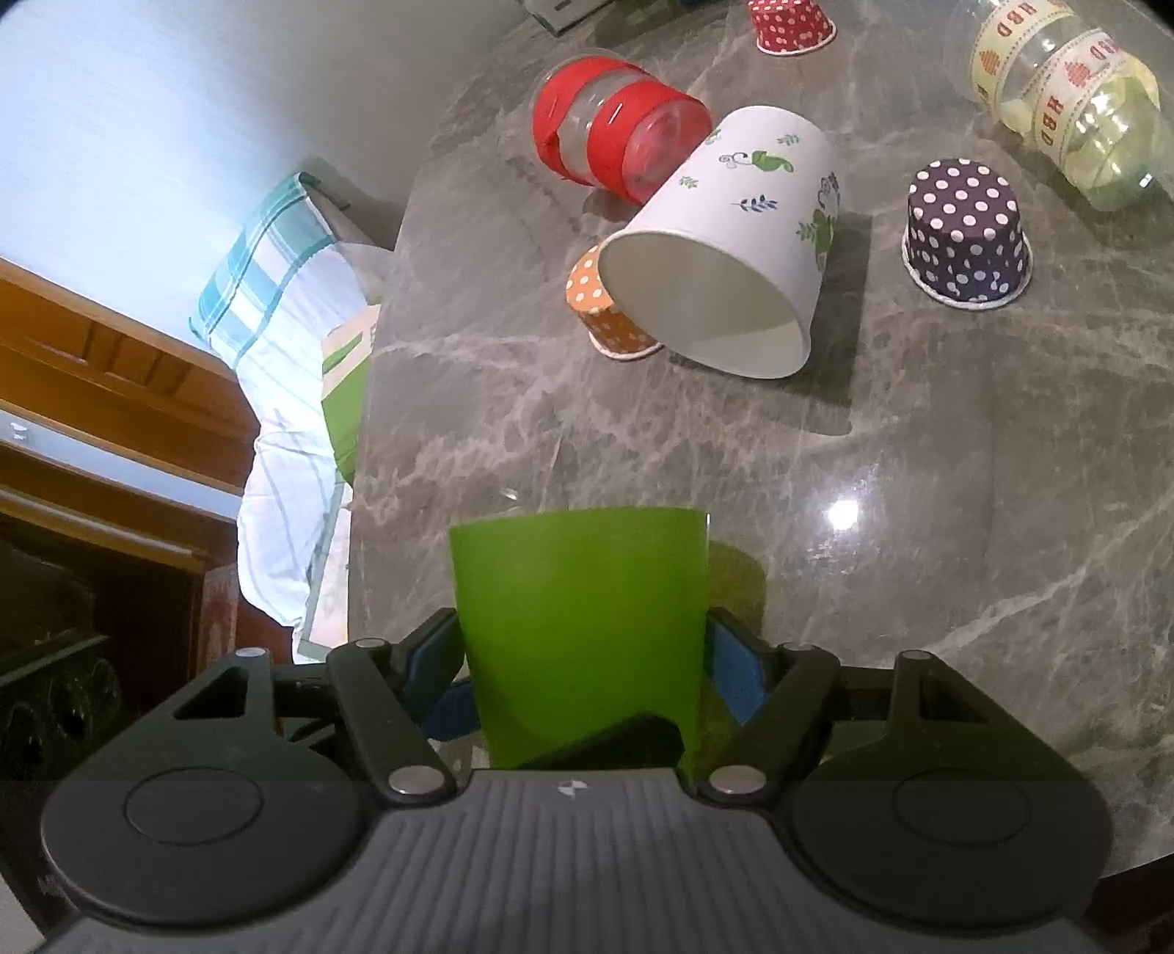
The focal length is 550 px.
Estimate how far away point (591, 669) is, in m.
0.106
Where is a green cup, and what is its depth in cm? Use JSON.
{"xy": [580, 610], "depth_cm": 10.6}
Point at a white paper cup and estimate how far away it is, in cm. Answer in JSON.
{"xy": [719, 266], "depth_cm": 13.3}
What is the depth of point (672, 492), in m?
0.188
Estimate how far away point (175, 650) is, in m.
2.333
